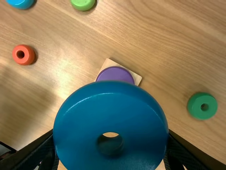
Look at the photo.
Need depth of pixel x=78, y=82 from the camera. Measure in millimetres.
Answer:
306 millimetres.
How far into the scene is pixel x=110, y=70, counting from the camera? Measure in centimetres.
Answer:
26.1 centimetres.
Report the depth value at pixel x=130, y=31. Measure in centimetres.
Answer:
28.7 centimetres.
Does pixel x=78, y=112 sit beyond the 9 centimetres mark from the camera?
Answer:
Nope.
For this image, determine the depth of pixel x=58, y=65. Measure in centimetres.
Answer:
30.3 centimetres.
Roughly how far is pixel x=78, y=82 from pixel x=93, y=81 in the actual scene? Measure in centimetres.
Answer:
3.3 centimetres.
